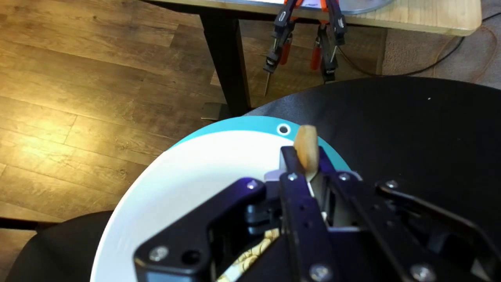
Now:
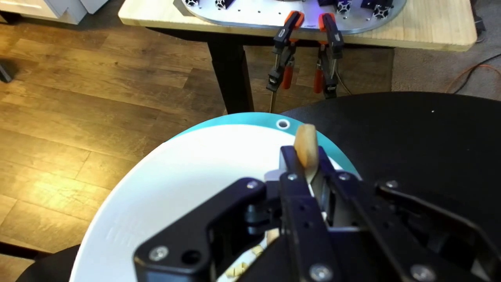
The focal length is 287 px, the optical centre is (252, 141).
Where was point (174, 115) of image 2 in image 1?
[162, 77]
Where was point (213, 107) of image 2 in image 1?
[203, 68]
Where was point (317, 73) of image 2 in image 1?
[315, 51]
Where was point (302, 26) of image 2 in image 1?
[303, 4]
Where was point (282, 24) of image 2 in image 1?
[281, 3]
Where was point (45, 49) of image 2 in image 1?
[14, 0]
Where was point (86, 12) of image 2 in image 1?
out of view
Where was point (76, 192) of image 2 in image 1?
[66, 157]
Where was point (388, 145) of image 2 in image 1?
[383, 133]
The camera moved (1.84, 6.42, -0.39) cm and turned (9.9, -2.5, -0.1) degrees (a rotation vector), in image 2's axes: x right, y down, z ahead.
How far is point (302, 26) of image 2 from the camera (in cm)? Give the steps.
Match in image 1: (303, 4)
Lens distortion: small
Without the rotation = (303, 4) rotated by (-9.9, 2.5, 0.1) degrees = (313, 60)
Shift in y = 60 - 26 = 34 px
Pixels from centre = 60 - 141 = -81 px
Depth = (focal length * move down - pixels from centre * move ahead) / shift = (287 * 6.42 - (-81) * (-0.39)) / 34 = (1842.54 - 31.59) / 34 = 1810.95 / 34 = 53.3 cm
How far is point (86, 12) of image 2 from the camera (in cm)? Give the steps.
Match in image 1: out of view, so can't triangulate
Estimated depth ≈ 184.0 cm
